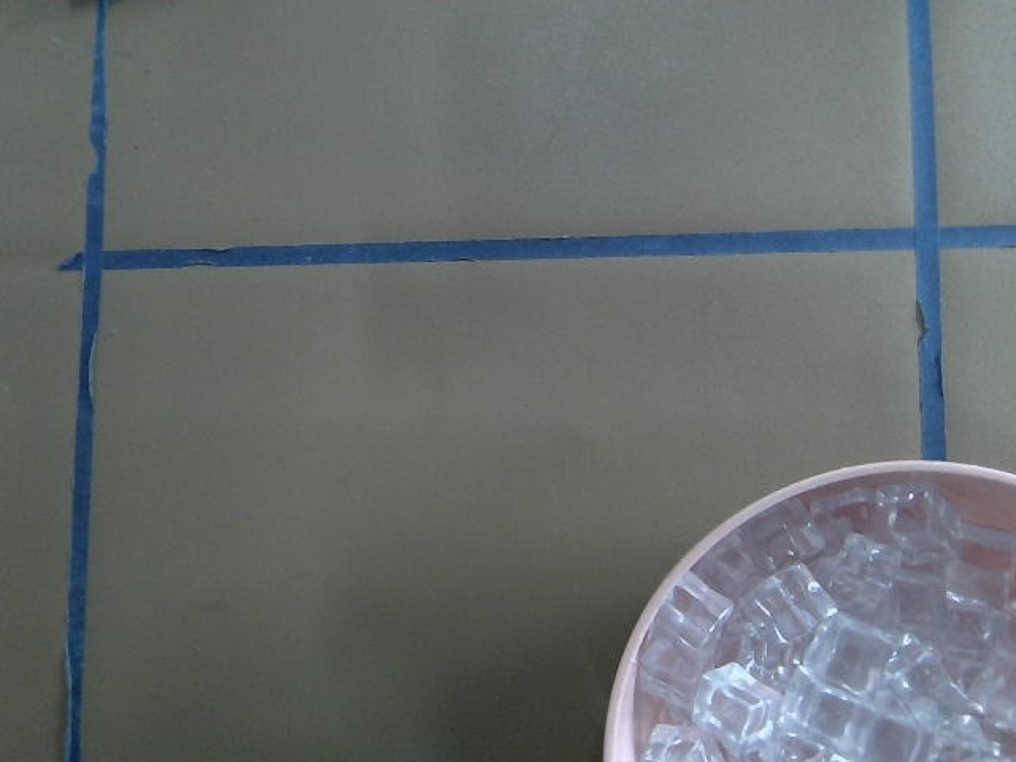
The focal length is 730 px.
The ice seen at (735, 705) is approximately 3.0 cm in width.
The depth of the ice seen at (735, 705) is 27.2 cm.
